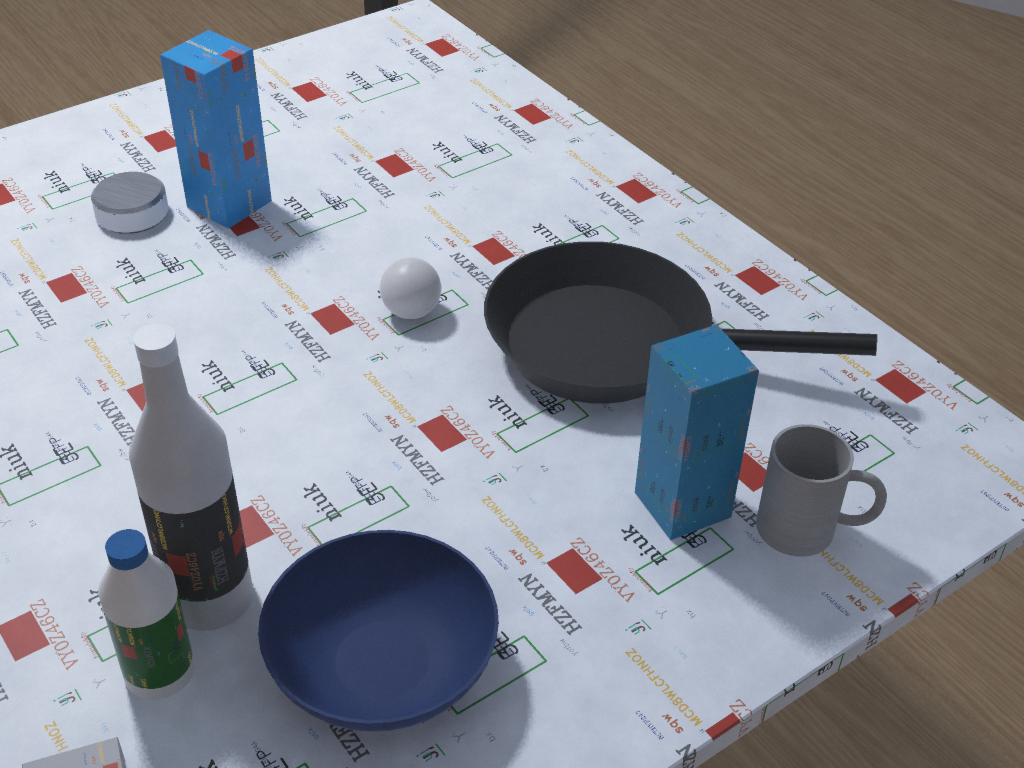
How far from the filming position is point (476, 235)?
5.215 feet

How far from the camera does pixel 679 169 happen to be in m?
3.245

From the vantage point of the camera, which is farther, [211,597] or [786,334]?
[786,334]

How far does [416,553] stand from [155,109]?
878mm

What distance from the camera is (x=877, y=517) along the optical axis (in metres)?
1.273

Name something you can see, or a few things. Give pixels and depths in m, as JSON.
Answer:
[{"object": "bottle", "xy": [188, 489], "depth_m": 1.047}, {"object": "ball", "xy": [410, 288], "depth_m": 1.428}]

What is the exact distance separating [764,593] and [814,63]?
2.705 meters

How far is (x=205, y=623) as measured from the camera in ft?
3.799

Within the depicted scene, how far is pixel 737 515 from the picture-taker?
1272mm

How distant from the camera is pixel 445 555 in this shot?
1168mm

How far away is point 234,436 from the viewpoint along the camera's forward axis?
1338mm

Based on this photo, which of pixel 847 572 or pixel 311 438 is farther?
pixel 311 438

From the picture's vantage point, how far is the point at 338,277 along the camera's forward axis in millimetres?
1527

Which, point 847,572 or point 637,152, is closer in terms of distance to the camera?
point 847,572

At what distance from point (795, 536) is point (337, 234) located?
2.186 ft

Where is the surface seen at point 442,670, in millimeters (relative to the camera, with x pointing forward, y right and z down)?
(1131, -58, 239)

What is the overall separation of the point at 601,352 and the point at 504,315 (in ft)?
0.370

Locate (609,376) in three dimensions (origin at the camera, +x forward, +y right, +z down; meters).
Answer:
(1.406, 0.101, -0.008)
